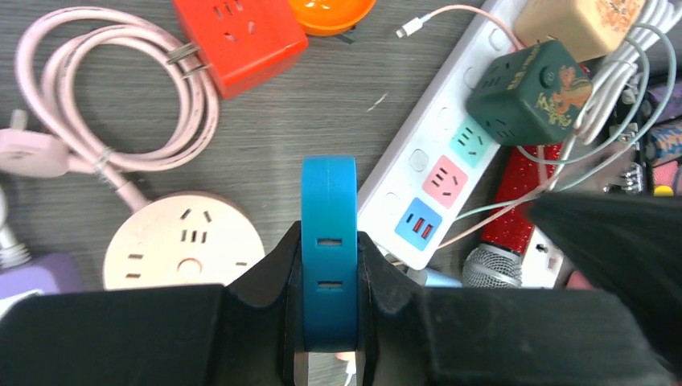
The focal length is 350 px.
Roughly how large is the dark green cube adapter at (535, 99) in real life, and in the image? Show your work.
Real size ≈ 8.0 cm
Opposite edges: (496, 58), (568, 133)
Size in the image = √((568 − 496)² + (133 − 58)²) = 104 px
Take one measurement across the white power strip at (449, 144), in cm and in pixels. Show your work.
Real size ≈ 8.2 cm
Opposite edges: (407, 118), (486, 167)
Size in the image = √((486 − 407)² + (167 − 118)²) = 93 px
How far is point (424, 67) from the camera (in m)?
0.30
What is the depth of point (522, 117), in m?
0.24
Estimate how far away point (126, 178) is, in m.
0.24
